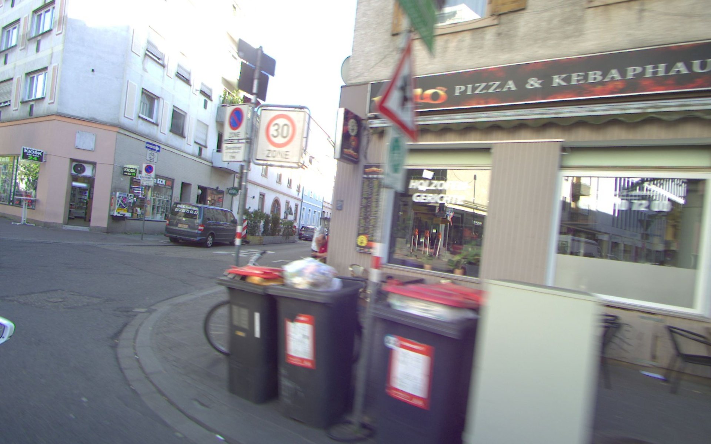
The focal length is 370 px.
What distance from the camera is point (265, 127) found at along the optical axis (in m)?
5.90

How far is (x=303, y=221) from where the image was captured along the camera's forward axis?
46747 mm

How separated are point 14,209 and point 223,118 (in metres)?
17.2

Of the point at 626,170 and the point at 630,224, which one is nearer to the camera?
the point at 626,170

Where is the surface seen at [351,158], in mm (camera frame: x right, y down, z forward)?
(-111, -1377, 7084)

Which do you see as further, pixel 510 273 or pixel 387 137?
pixel 510 273

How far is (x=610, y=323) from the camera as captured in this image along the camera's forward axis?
5072 millimetres

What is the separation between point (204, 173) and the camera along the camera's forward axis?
905 inches

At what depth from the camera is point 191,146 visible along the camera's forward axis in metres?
21.4

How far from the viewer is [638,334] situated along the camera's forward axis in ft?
16.2

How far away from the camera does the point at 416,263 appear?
7056 millimetres

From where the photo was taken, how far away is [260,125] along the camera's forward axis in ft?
19.4

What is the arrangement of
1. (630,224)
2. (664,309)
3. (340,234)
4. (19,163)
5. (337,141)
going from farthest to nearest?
(19,163)
(630,224)
(340,234)
(337,141)
(664,309)

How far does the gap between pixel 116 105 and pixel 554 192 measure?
17.6 metres

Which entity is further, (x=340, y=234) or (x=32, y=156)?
(x=32, y=156)

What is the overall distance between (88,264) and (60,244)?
4.96 meters

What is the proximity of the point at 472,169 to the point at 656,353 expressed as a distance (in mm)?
3767

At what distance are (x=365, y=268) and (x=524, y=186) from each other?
314cm

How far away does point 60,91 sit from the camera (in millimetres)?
15042

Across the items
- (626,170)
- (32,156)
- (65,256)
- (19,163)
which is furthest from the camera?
(19,163)

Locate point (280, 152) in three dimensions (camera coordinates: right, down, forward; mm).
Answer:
(-1214, -1212, 5831)

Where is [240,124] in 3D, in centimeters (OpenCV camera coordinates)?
(-192, -171, 604)

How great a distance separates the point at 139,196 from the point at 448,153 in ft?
63.5
